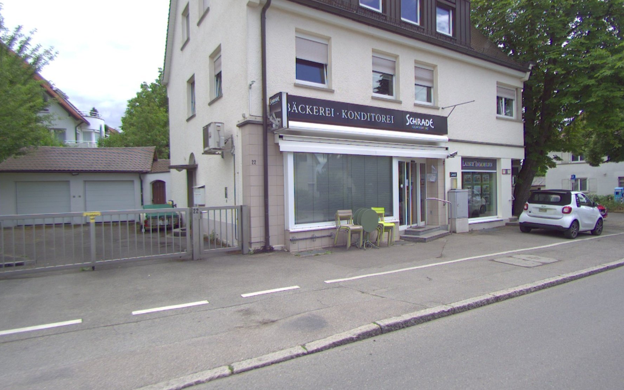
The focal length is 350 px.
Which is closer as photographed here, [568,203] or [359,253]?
[359,253]

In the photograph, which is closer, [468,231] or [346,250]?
[346,250]

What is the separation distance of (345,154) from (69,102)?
101ft

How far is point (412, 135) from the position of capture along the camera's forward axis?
443 inches

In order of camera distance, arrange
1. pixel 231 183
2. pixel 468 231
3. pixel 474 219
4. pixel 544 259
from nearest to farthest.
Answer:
pixel 544 259
pixel 231 183
pixel 468 231
pixel 474 219

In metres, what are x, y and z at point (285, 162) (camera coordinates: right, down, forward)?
(-0.67, -0.81, 8.82)

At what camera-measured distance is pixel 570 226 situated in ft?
42.2

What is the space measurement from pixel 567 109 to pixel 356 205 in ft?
48.3

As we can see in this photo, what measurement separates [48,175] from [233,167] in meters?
12.4

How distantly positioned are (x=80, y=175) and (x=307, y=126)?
1330 centimetres

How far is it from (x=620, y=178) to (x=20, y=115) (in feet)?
155

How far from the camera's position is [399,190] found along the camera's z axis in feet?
45.0

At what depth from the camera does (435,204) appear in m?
12.4

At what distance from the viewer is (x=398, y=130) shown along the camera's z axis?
10.9 metres

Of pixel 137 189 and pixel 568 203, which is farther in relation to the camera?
pixel 137 189

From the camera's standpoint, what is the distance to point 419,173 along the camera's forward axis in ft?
42.2

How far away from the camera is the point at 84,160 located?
17.1 meters

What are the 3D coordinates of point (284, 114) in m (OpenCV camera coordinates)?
(-0.66, -1.79, 8.06)

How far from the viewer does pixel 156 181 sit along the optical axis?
669 inches

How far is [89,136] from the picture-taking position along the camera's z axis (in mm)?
28702

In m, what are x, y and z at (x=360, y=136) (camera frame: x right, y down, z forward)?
(1.44, -1.68, 10.43)

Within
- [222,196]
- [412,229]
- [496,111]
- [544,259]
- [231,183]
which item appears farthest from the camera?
[496,111]

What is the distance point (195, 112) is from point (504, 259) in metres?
10.2
